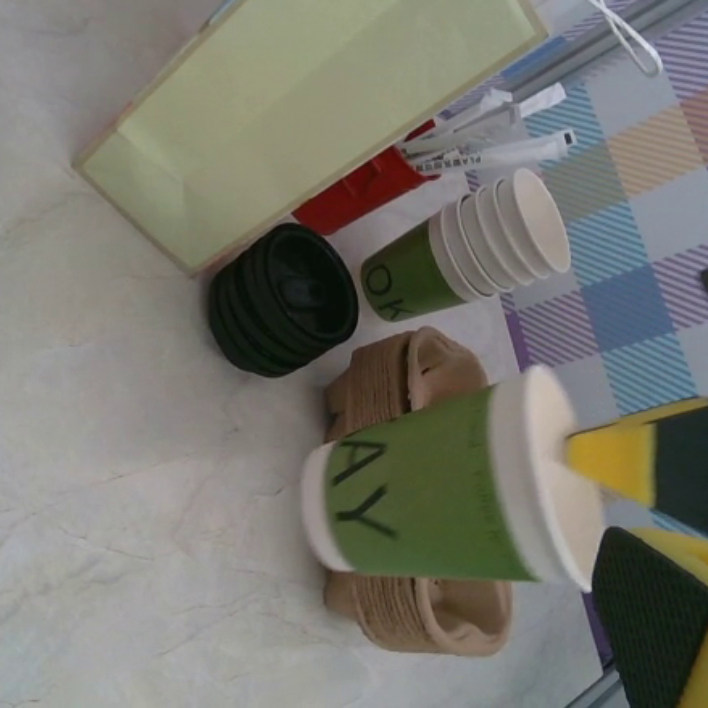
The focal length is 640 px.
Looking at this frame, should the TCP go left to align with the cup near x=460, y=489?
=> No.
Is the gripper going to be short of the cup near x=460, y=489 even after moving 90 millimetres in the direction it points?
=> Yes.
